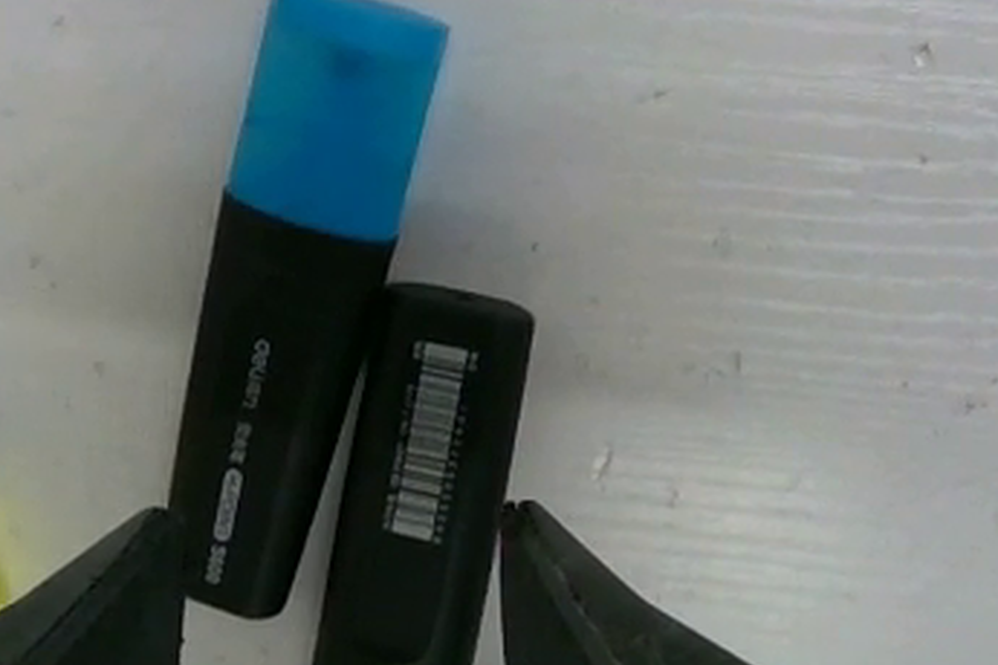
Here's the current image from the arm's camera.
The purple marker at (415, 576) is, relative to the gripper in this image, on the right.
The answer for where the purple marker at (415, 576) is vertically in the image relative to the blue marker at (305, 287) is down.
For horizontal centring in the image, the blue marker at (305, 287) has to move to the right.
